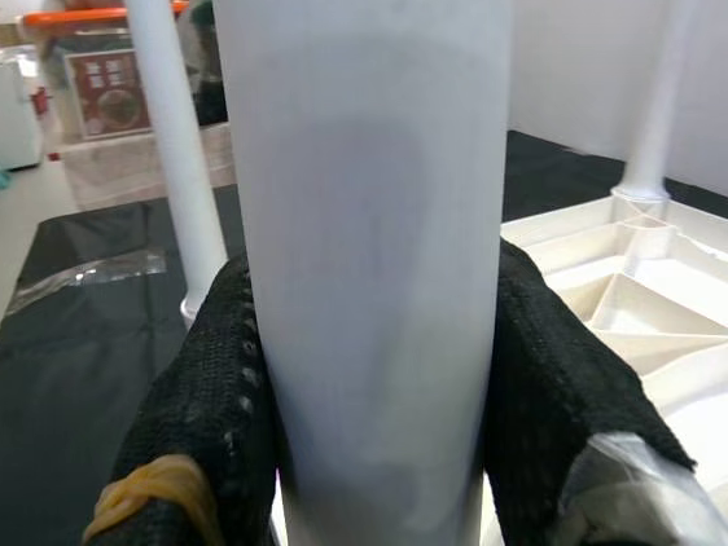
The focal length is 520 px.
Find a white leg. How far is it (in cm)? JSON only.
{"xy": [363, 35], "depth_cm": 5.4}
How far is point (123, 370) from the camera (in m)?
0.459
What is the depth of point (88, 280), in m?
0.606
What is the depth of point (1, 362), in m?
0.485
